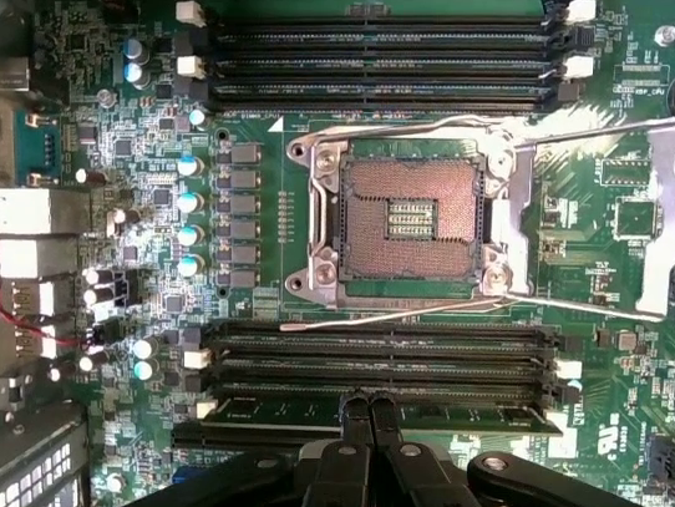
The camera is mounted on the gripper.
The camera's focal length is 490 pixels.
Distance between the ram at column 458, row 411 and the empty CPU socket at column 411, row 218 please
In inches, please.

My estimate is 3.2 inches.

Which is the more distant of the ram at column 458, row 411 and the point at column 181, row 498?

The ram at column 458, row 411 is deeper.

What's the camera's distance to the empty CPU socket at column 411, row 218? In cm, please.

Its depth is about 20.5 centimeters.

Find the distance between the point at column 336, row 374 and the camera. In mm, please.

Close to 207 millimeters.

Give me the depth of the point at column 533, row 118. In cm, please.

19.9 centimeters.

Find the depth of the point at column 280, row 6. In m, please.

Roughly 0.203 meters from the viewpoint.

